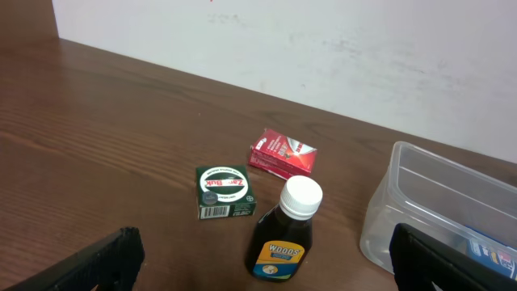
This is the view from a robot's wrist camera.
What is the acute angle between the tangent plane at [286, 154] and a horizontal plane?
3 deg.
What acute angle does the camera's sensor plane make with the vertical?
34 deg.
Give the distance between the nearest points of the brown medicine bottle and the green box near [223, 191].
2.1 inches.
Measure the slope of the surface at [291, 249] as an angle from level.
90 deg.
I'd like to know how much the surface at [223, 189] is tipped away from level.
5 deg.
